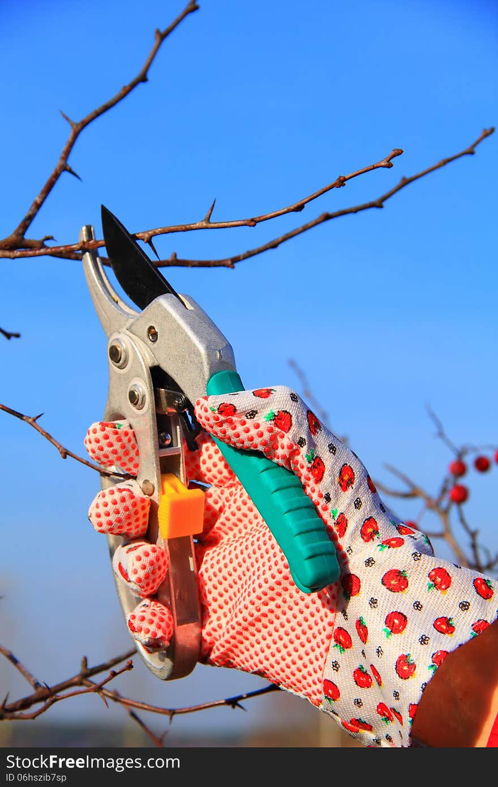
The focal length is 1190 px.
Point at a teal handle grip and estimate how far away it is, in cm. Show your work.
Position in the image: (282, 505)
Edge pixels: (211, 377), (326, 585)
Apparent size = √((326 - 211)² + (585 - 377)²) = 238 px
Physical size ≈ 9.1 cm
Depth = focal length × physical size / apparent size = 1190 × 9.1 / 238 = 45.5 cm
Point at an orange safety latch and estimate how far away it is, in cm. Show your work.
Position in the image: (179, 508)
Edge pixels: (172, 473), (183, 535)
Apparent size = √((183 - 172)² + (535 - 473)²) = 63 px
Physical size ≈ 2.6 cm
Depth = focal length × physical size / apparent size = 1190 × 2.6 / 63 = 49.1 cm
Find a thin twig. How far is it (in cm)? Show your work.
Position in the image: (252, 222)
Edge pixels: (0, 253), (492, 131)
Apparent size = √((492 - 0)² + (253 - 131)²) = 507 px
Physical size ≈ 22.9 cm
Depth = focal length × physical size / apparent size = 1190 × 22.9 / 507 = 53.7 cm
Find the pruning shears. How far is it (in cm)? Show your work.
Position in the image: (170, 426)
Edge pixels: (103, 205), (193, 666)
Apparent size = √((193 - 103)² + (666 - 205)²) = 470 px
Physical size ≈ 19.8 cm
Depth = focal length × physical size / apparent size = 1190 × 19.8 / 470 = 50.1 cm
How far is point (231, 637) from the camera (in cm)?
50.1
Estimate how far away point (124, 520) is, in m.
0.501
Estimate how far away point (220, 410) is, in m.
0.467
